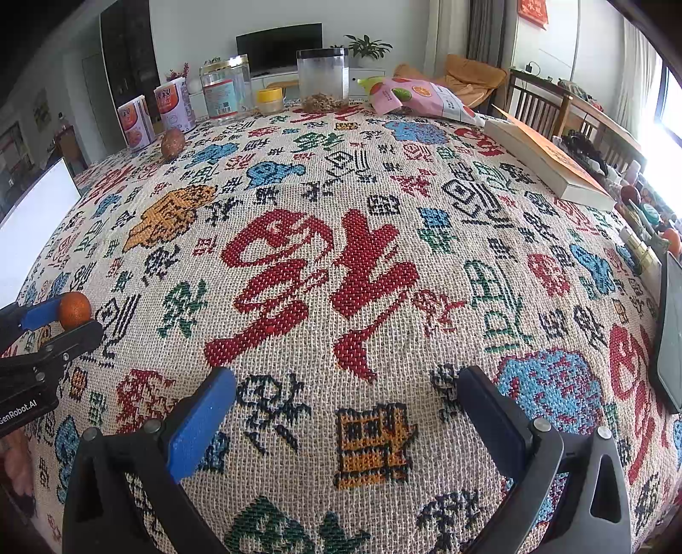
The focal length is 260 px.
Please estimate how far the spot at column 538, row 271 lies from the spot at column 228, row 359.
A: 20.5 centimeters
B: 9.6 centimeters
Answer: A
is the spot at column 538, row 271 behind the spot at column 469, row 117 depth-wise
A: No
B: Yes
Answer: A
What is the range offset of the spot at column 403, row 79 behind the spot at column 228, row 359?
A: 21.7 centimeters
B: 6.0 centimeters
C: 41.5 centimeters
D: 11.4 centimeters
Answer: A
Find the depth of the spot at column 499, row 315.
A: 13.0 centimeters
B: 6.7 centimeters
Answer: A
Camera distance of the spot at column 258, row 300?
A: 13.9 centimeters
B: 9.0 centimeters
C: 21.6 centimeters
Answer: A
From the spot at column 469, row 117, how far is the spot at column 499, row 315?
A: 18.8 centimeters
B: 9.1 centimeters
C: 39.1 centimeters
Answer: C
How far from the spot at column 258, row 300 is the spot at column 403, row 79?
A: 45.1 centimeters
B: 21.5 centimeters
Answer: A
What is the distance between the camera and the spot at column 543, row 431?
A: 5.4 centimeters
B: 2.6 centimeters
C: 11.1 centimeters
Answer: A
